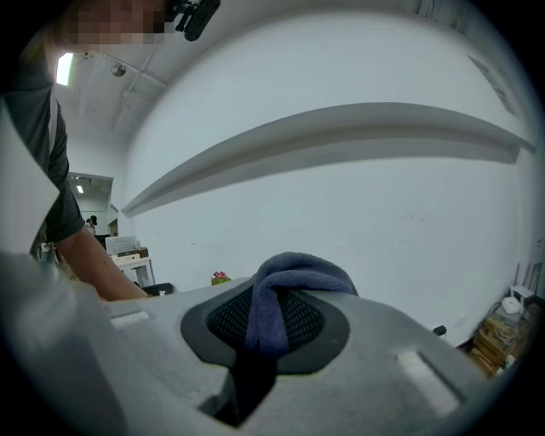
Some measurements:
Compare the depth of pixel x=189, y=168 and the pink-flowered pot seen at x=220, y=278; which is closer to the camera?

pink-flowered pot seen at x=220, y=278

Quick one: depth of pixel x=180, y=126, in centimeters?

65.9

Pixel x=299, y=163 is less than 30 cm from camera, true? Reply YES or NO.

NO.

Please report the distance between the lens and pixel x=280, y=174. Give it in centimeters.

56.0

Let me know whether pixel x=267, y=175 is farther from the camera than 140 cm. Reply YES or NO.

NO.

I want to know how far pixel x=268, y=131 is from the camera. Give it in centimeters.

46.7

